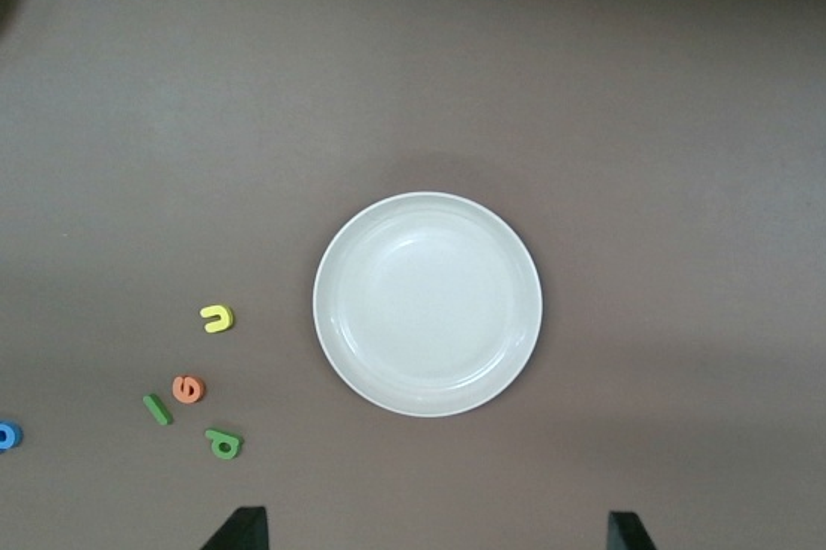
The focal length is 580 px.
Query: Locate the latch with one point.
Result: not in view
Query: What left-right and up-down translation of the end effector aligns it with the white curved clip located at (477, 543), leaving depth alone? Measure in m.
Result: no white curved clip in view
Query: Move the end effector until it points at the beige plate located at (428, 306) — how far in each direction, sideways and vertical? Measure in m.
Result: 0.033 meters left; 0.025 meters up
